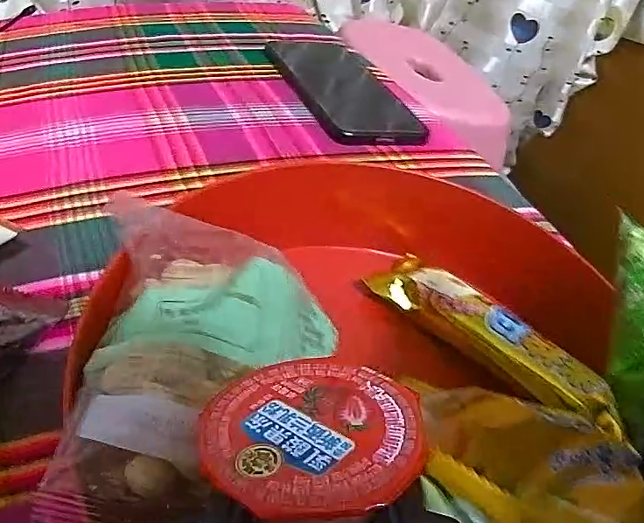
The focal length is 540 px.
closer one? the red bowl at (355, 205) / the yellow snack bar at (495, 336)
yellow snack bar
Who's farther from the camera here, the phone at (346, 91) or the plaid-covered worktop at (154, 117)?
phone
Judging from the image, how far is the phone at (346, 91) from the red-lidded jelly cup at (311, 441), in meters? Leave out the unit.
0.340
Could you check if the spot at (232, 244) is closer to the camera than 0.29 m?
yes
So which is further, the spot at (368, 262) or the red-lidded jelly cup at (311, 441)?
spot at (368, 262)
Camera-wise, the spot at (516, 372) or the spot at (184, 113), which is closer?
spot at (516, 372)
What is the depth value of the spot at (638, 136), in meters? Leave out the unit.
0.832
